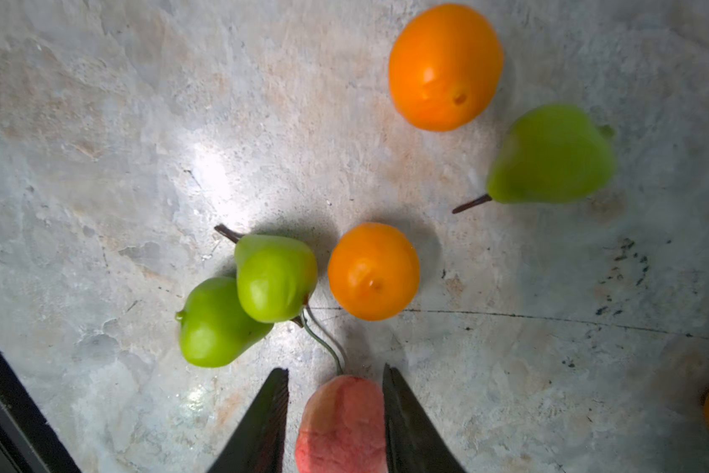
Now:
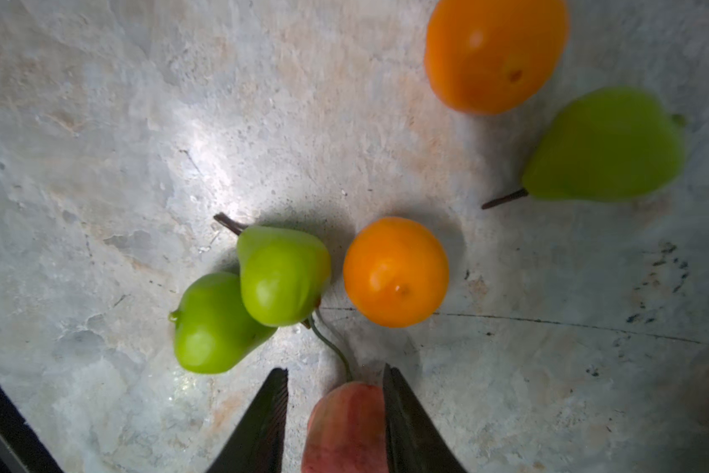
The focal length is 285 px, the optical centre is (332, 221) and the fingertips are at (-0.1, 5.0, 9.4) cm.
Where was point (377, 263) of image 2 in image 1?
[354, 262]
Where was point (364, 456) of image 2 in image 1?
[349, 439]
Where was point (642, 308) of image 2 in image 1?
[609, 300]
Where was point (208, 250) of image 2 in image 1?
[210, 258]
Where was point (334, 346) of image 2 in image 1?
[324, 343]
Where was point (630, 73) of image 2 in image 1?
[576, 89]
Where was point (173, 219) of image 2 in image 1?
[178, 231]
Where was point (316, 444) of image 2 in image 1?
[307, 429]
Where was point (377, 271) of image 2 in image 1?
[354, 270]
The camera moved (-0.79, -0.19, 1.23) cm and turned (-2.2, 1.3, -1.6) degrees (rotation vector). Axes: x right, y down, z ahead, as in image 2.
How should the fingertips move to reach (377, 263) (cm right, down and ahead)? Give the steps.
In image 1: (354, 262)
Lens distortion: small
Corrected for the turn = (354, 262) rotated by (2.2, -1.3, 1.6) degrees = (346, 251)
Shift in x = 346 − 377 = -31 px
Pixels from centre = 346 − 332 = 14 px
Depth = (focal length × move right − pixels from centre × move ahead) ÷ shift = (285 × (-0.79) − 14 × 1.23) ÷ (-31) = (-225.15 − 17.22) ÷ (-31) = -242.37 ÷ (-31) = 7.8 cm
Right of the camera = (x − centre x) × depth ÷ focal length = (377 − 332) × 7.8 ÷ 285 = 1.2 cm
Down from the camera = (y − centre y) × depth ÷ focal length = (263 − 221) × 7.8 ÷ 285 = 1.1 cm
From the fingertips = (right, down, depth) − fingertips = (1.2, 1.1, 7.8) − (-0.1, 5.0, 9.4) = (1.3, -3.9, -1.6) cm
Between the fingers? no
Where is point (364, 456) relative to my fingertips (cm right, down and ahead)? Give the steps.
In image 1: (349, 439)
Lens distortion: small
Corrected for the turn = (349, 439) rotated by (2.2, -1.3, 1.6) degrees = (336, 422)
Shift in y = 422 − 456 = -34 px
Pixels from centre = 422 − 221 = 201 px
Depth = (focal length × move down − pixels from centre × move ahead) ÷ shift = (285 × (-0.19) − 201 × 1.23) ÷ (-34) = (-54.15 − 247.23) ÷ (-34) = -301.38 ÷ (-34) = 8.9 cm
Right of the camera ≈ 1.0 cm
Down from the camera ≈ 6.9 cm
From the fingertips = (right, down, depth) − fingertips = (1.0, 6.9, 8.9) − (-0.1, 5.0, 9.4) = (1.1, 1.9, -0.5) cm
Between the fingers? maybe
